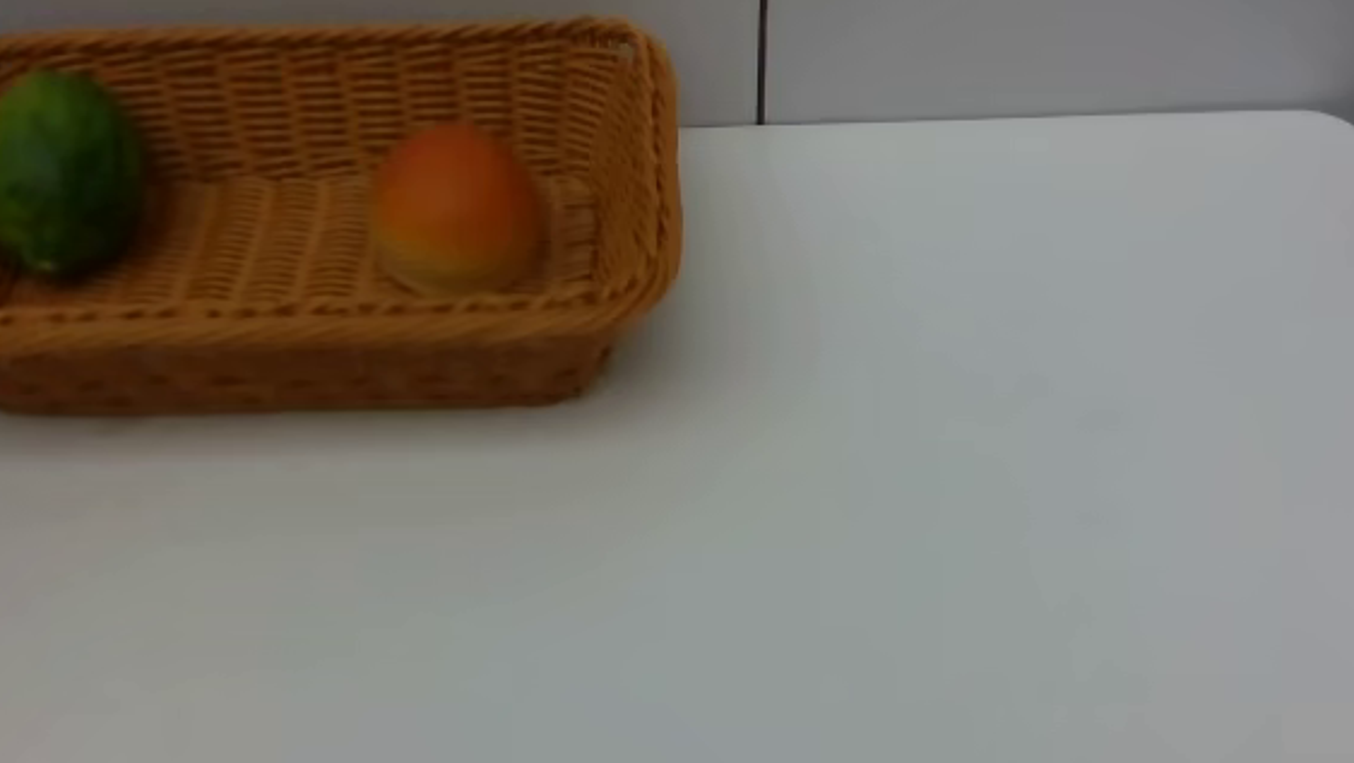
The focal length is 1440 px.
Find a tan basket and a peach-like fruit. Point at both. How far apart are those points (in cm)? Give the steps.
Tan basket: at (236, 222), depth ≈ 61.0 cm
Peach-like fruit: at (455, 198), depth ≈ 54.1 cm
Difference in the image plane ≈ 10.1 cm
Depth difference = 61.0 - 54.1 = 6.9 cm
Straight-line distance = √(difference in the image plane² + depth difference²) = √(10.1² + 6.9²) = 12.2 cm
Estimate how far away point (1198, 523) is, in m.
0.491
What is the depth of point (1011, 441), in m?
0.523
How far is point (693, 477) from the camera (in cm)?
51.5
